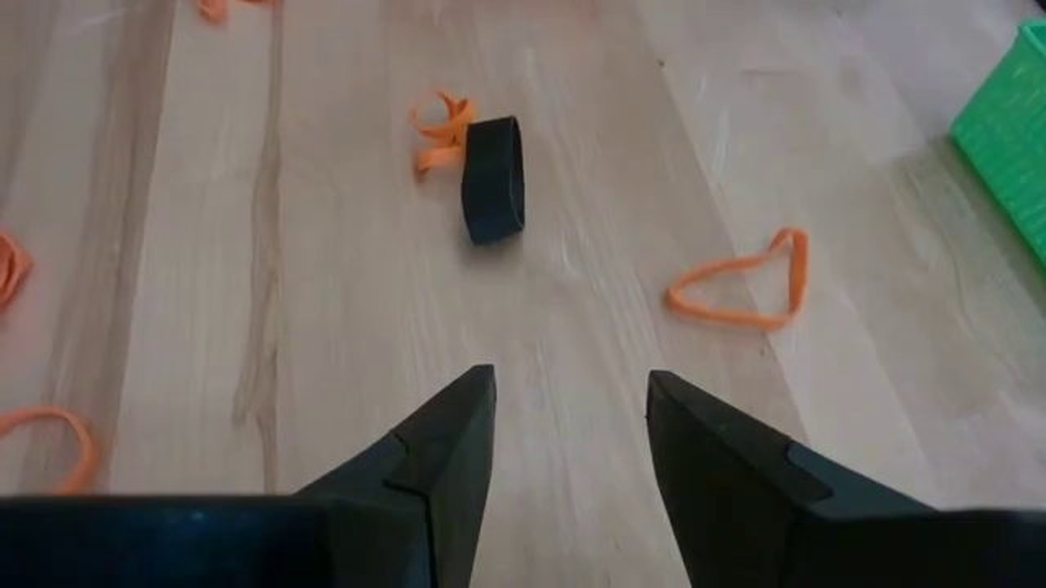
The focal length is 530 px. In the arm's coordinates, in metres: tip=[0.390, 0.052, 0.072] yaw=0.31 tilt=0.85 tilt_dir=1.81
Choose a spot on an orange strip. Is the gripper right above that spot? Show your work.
Orange strip: at (692, 309)
Spot straight below the gripper: (537, 461)
Gap right in the image ≈ 0.064 m
Gap up in the image ≈ 0.061 m
Image right, in the arm's axes = (cos(yaw), sin(yaw)) = (cos(0.31), sin(0.31)) = (0.952, 0.305)
Image up, in the arm's axes = (-sin(yaw), cos(yaw)) = (-0.305, 0.952)
Move = gap right × image right + gap up × image up = 0.064 × (0.952, 0.305) + 0.061 × (-0.305, 0.952) = (0.042, 0.078) m
New position = tip + move = (0.390, 0.052) + (0.042, 0.078) = (0.432, 0.130) m
Distance to move = √(0.042² + 0.078²) = 0.089 m
Lined up (within 0.02 m)? 0.089 ≥ 0.02, so no
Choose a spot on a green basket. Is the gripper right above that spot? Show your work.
Green basket: at (1001, 123)
Spot straight below the gripper: (537, 461)
Gap right in the image ≈ 0.227 m
Gap up in the image ≈ 0.161 m
Image right, in the arm's axes = (cos(yaw), sin(yaw)) = (cos(0.31), sin(0.31)) = (0.952, 0.305)
Image up, in the arm's axes = (-sin(yaw), cos(yaw)) = (-0.305, 0.952)
Move = gap right × image right + gap up × image up = 0.227 × (0.952, 0.305) + 0.161 × (-0.305, 0.952) = (0.167, 0.223) m
New position = tip + move = (0.390, 0.052) + (0.167, 0.223) = (0.557, 0.275) m
Distance to move = √(0.167² + 0.223²) = 0.279 m
Lined up (within 0.02 m)? 0.279 ≥ 0.02, so no
